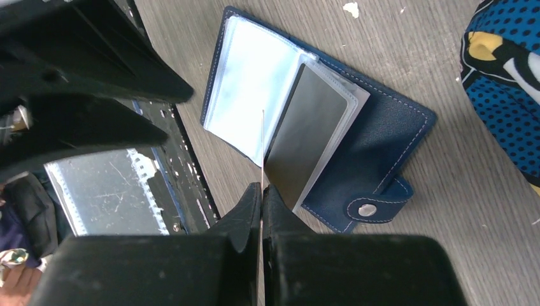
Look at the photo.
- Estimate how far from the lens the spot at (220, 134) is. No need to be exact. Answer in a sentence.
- The camera is 24 centimetres from the spot at (220, 134).
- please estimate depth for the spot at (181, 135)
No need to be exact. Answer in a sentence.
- I'd say 29 centimetres.
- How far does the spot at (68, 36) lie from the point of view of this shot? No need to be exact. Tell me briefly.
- Looks like 15 centimetres.
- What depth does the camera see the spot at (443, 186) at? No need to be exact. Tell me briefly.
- 15 centimetres or so.
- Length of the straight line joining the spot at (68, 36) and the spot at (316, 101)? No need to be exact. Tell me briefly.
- ~14 centimetres
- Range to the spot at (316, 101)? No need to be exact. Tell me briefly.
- About 16 centimetres.
